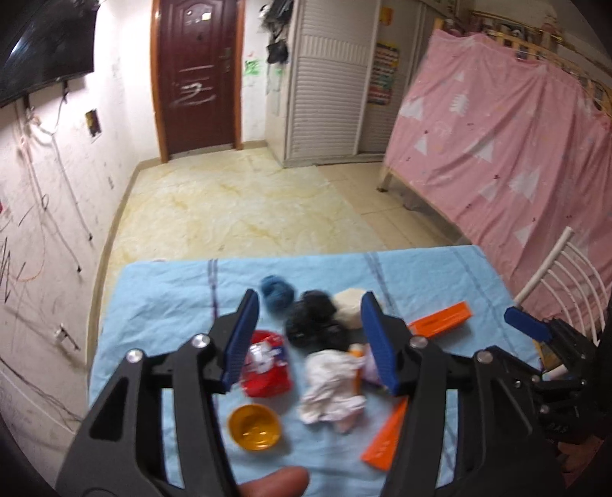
How far from the camera would you say the point at (189, 242) is? [meters] Digits only.
Answer: 1.32
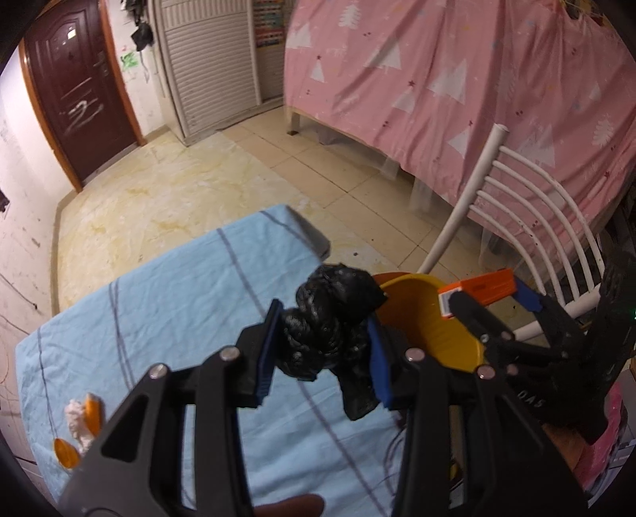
How far from the camera would you say the point at (340, 364) is? [meters] Digits only.
Answer: 0.09
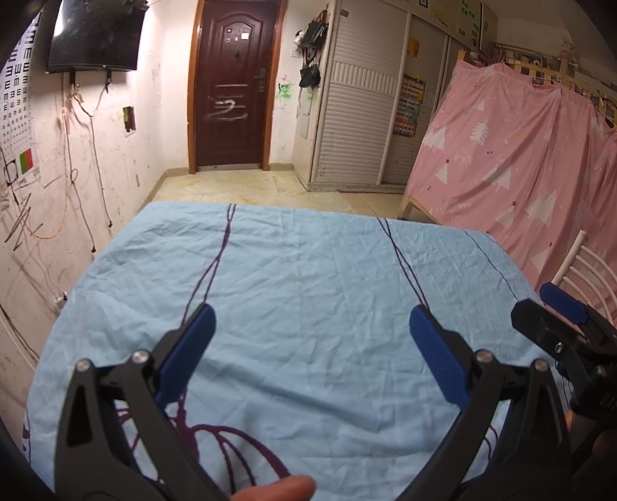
How far from the camera would you say the point at (264, 88) is? [meters] Digits only.
Answer: 2.03
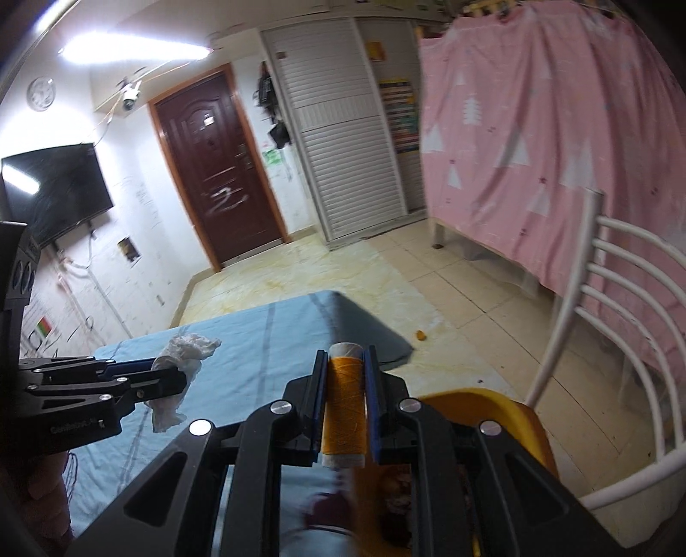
How far from the camera would you say the point at (148, 148) is? [meters] Digits only.
Answer: 1.73
